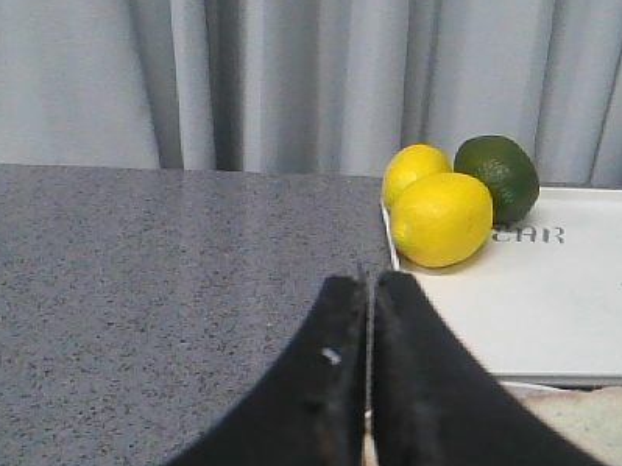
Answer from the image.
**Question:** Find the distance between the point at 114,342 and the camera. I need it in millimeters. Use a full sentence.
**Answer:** In this image, the depth of the point at 114,342 is roughly 474 millimeters.

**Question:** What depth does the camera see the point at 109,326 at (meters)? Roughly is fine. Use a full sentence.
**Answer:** The camera sees the point at 109,326 at a depth of 0.49 meters.

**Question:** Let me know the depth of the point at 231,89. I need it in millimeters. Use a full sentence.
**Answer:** From where the picture was taken, the point at 231,89 is about 734 millimeters away.

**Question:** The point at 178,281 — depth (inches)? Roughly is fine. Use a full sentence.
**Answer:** The camera is separated from the point at 178,281 by 21 inches.

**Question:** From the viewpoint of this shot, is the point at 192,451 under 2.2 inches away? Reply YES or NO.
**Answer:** NO.

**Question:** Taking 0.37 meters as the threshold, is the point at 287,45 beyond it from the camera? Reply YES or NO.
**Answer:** YES.

